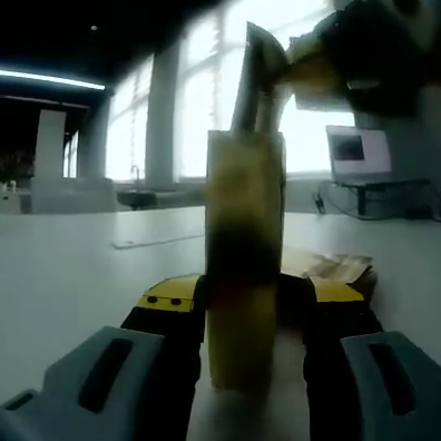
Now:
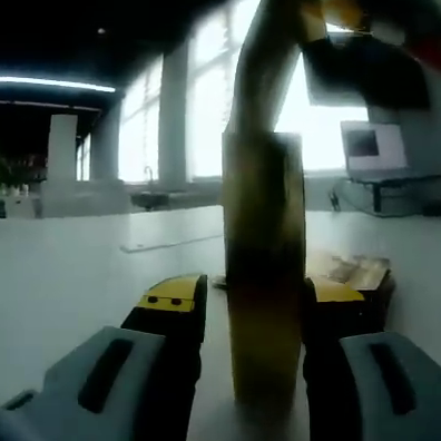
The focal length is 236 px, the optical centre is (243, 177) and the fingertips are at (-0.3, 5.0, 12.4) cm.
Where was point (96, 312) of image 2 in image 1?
[89, 306]
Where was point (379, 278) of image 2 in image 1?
[358, 274]
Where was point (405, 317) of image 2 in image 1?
[387, 311]
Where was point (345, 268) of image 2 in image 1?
[326, 265]
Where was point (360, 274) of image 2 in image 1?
[341, 270]
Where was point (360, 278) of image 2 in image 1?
[340, 274]
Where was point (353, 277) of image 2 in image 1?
[333, 273]
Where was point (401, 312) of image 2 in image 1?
[383, 306]
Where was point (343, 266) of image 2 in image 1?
[324, 263]
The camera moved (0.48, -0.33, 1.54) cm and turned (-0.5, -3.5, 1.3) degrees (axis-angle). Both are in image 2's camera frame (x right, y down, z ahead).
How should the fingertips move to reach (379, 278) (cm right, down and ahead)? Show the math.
In image 1: (358, 274)
Lens distortion: too large to triangulate
Depth by eye ≈ 19.1 cm
Right of the camera ≈ 13.5 cm
Down from the camera ≈ 10.1 cm
Offset = (right, down, depth) − fingertips = (13.5, 10.1, 19.1) − (-0.3, 5.0, 12.4) = (13.8, 5.1, 6.7) cm
Between the fingers? no
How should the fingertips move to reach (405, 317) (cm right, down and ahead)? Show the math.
In image 1: (387, 311)
Lens distortion: too large to triangulate
Depth by eye ≈ 15.5 cm
Right of the camera ≈ 15.5 cm
Down from the camera ≈ 13.4 cm
Offset = (right, down, depth) − fingertips = (15.5, 13.4, 15.5) − (-0.3, 5.0, 12.4) = (15.8, 8.4, 3.1) cm
Between the fingers? no
